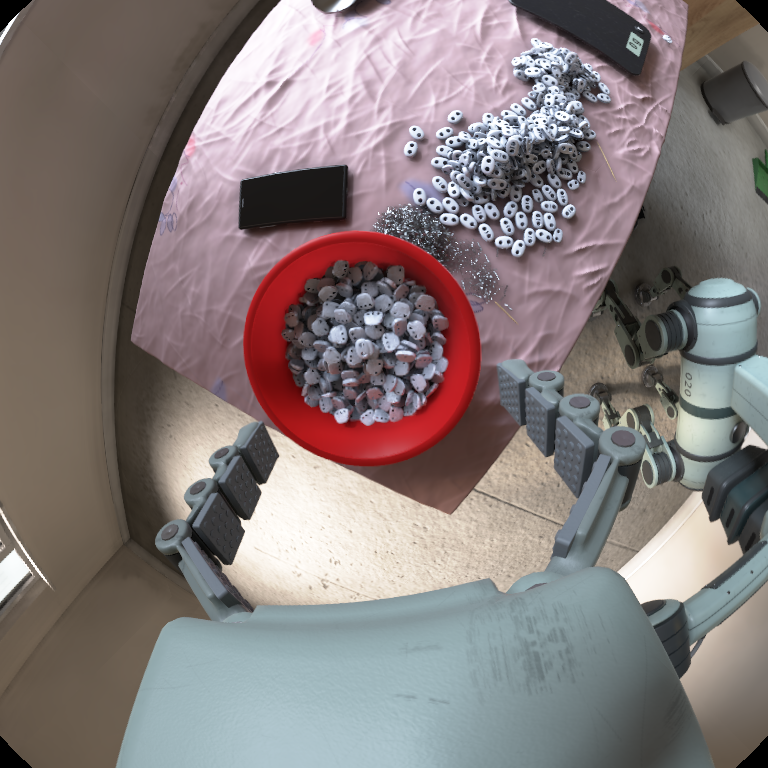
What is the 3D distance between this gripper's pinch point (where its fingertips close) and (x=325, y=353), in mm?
209

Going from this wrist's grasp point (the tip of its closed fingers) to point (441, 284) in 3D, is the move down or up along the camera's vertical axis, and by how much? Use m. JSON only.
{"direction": "up", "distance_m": 0.107}

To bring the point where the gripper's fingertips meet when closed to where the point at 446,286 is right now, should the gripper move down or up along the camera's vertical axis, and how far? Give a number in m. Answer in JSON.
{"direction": "up", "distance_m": 0.104}

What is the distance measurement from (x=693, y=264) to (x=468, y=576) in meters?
1.910

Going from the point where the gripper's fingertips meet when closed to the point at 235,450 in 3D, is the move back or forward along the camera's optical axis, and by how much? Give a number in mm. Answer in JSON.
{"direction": "back", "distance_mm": 24}

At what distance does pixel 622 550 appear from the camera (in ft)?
4.334

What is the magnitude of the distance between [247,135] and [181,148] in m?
1.157

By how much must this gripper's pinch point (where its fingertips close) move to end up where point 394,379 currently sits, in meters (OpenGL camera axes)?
(0.013, 0.019, -0.201)

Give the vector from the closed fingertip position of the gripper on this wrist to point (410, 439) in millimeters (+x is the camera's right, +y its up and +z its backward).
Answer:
(31, -49, -200)

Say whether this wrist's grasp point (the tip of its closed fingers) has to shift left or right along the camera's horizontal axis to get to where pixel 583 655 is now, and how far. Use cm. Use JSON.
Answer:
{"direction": "right", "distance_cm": 2.5}

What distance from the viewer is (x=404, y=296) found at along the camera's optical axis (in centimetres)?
32.2

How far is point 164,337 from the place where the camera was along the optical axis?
421 millimetres

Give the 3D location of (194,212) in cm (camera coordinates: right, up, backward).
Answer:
(-27.5, 24.9, -35.0)

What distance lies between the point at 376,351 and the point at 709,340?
0.705 meters

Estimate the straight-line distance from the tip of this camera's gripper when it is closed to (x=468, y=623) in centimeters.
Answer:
11.9

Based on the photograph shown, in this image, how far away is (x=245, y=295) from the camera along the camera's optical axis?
1.257 ft

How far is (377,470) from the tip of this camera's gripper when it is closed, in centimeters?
31.9

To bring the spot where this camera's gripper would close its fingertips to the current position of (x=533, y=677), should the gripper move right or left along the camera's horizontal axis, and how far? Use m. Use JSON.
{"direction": "right", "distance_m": 0.019}

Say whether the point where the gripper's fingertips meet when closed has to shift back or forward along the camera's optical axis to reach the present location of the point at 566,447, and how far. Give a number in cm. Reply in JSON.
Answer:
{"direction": "back", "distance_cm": 6.3}

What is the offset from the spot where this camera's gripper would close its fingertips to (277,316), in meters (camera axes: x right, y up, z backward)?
(-0.121, 0.091, -0.192)
